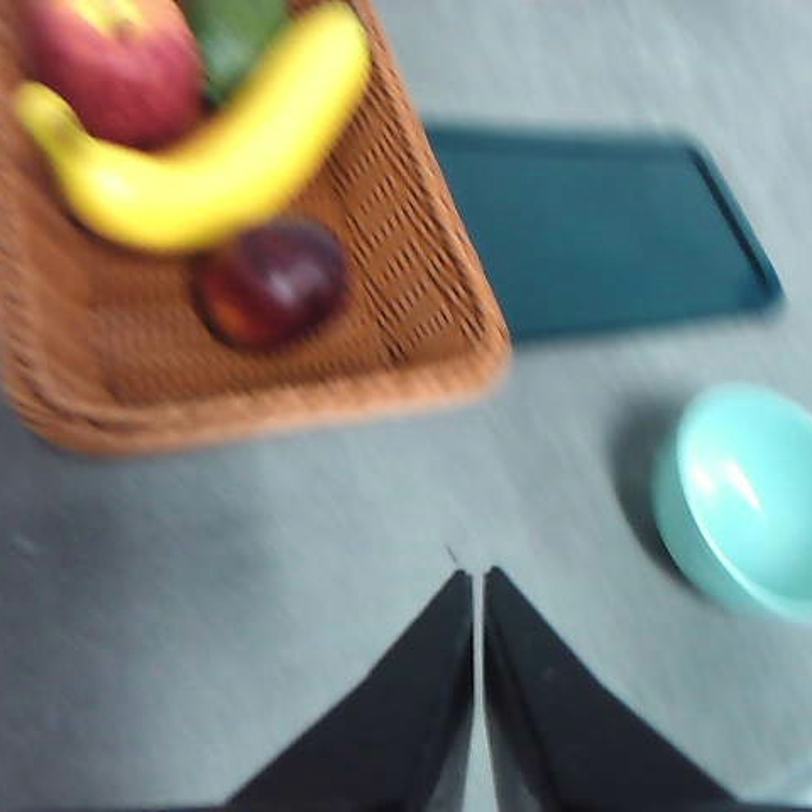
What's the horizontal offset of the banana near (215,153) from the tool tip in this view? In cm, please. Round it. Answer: left by 12 cm
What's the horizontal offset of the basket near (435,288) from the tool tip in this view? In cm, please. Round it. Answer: left by 2 cm
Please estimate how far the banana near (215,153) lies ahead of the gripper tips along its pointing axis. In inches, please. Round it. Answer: 10 in
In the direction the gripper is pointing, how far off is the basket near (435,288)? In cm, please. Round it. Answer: 26 cm
